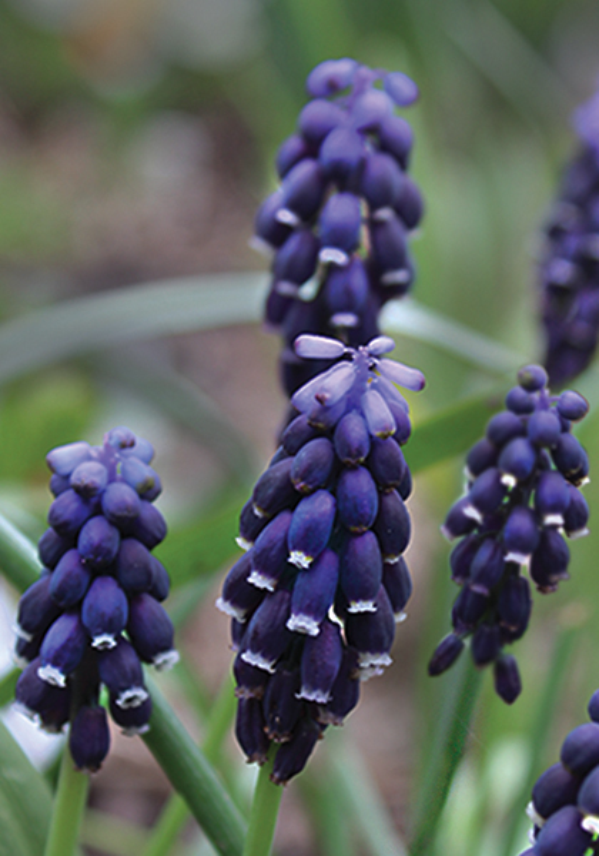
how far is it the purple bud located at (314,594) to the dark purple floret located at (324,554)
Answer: About 0.4 cm
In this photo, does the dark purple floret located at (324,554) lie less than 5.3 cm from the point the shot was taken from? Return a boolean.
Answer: False
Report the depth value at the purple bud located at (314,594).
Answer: About 11.9 cm
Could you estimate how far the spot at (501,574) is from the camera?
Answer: About 13.7 cm
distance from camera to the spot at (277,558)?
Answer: About 12.1 cm
